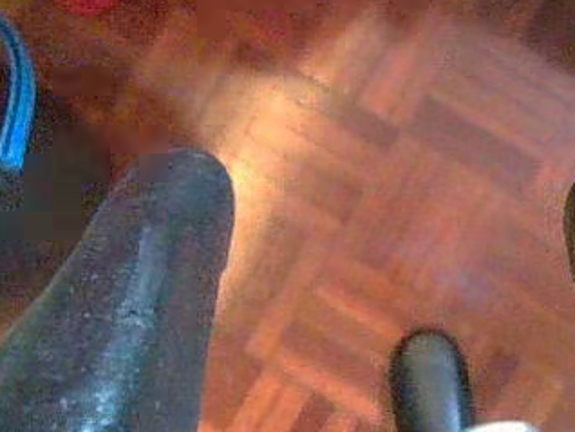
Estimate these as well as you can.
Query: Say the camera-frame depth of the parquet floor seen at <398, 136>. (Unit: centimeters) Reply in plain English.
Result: 69.0 cm or so.
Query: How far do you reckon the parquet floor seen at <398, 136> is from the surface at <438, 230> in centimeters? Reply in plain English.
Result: About 9.7 cm apart.
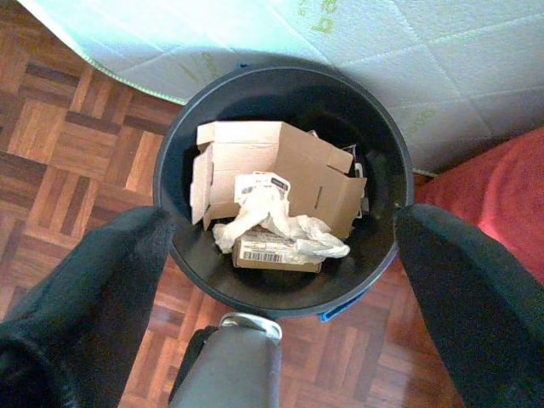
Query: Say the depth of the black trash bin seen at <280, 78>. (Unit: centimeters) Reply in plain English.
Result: 43.0 cm or so.
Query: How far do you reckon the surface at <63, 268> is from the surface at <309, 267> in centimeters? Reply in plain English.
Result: About 44.8 cm apart.
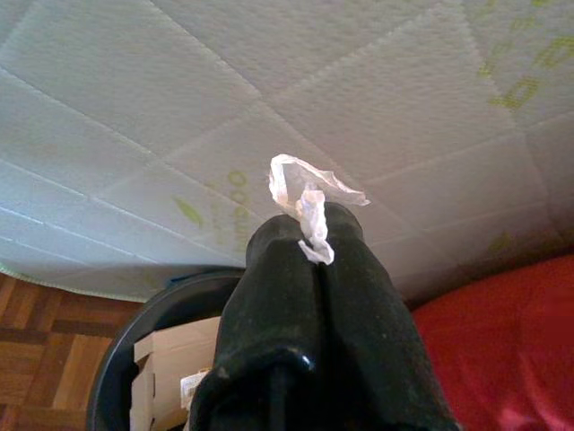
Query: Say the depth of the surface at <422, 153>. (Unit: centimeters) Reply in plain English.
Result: 23.0 cm or so.
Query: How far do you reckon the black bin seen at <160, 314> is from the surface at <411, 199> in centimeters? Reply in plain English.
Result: About 38.4 cm apart.
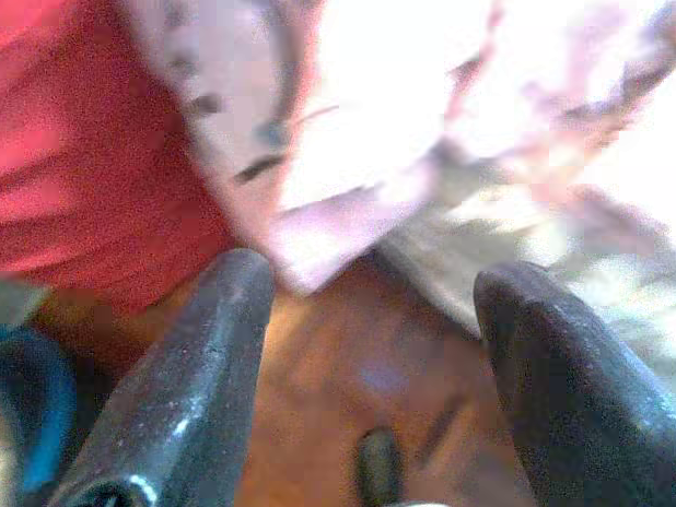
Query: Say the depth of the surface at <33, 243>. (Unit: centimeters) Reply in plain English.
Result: 39.6 cm or so.
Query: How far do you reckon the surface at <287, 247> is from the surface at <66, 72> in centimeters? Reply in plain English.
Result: About 21.0 cm apart.
